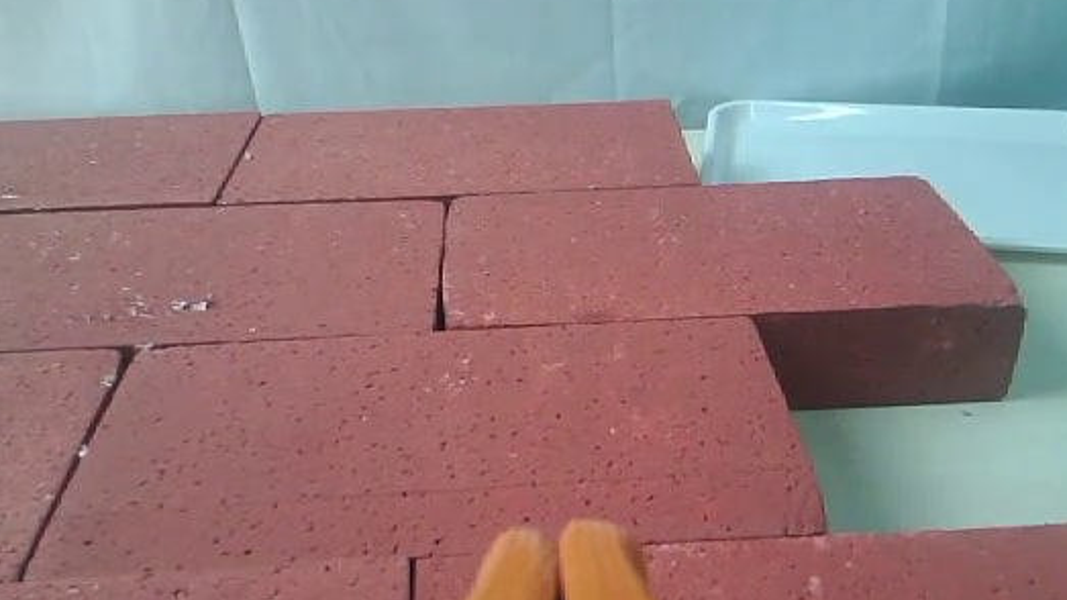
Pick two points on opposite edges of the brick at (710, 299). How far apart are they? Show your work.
Physical size ≈ 23.4 cm
Endpoints: (445, 311), (1012, 286)
Size in the image = sqrt((1012 - 445)^2 + (311 - 286)^2) = 568 px
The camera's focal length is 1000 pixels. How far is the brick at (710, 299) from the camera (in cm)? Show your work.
Depth = focal length * physical size / size in the image = 1000 * 23.4 / 568 = 41.2 cm
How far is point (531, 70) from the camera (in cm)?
68.9
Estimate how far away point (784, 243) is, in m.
0.449
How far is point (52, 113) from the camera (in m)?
0.711
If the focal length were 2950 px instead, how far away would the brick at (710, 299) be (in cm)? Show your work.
Depth = focal length * physical size / size in the image = 2950 * 23.4 / 568 = 121.5 cm
